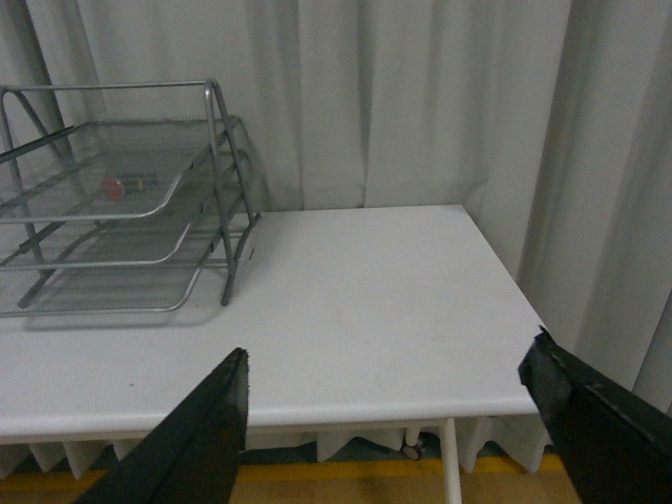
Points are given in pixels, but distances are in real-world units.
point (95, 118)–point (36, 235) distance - 211 millimeters
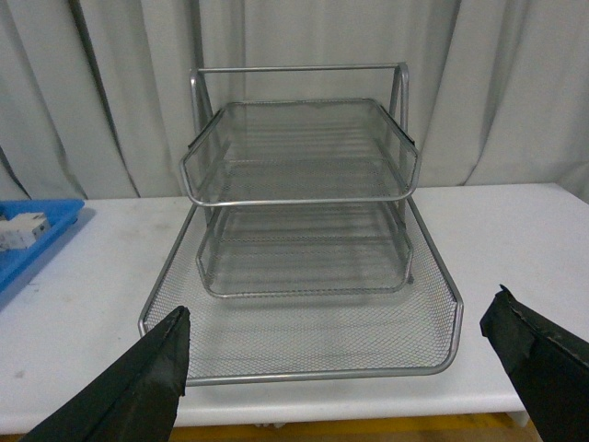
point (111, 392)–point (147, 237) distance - 612 millimeters
